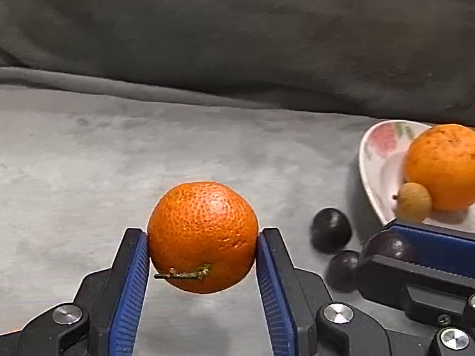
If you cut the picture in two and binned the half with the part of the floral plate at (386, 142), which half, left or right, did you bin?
Right.
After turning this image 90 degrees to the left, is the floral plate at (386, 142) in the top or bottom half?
Top.
